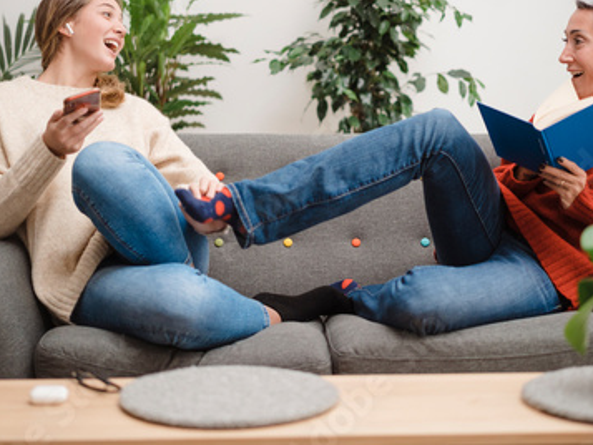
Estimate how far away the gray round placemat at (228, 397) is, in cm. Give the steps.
Edges: (119, 397), (338, 397)
Physical size: about 26.9 cm
Size in pixels = 338 - 119 = 219 px
Focal length: about 870 px
Depth = focal length * physical size / size in pixels = 870 * 26.9 / 219 = 106.9 cm
